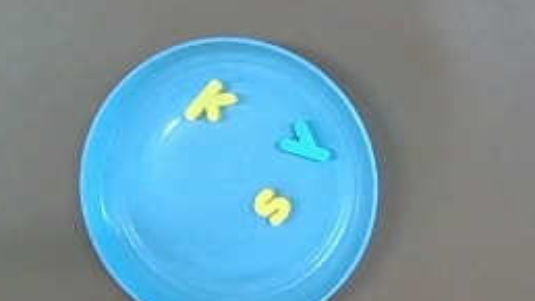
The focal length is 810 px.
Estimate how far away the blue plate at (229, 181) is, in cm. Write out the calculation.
Real size ~ 19.7 cm
Edge pixels: (79, 185), (376, 185)
Size in the image = 376 - 79 = 297 px
Depth = focal length * real size / size in the image = 810 * 19.7 / 297 = 53.7 cm
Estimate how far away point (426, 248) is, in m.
0.56
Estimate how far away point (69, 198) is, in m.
0.56
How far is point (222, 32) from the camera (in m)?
0.55
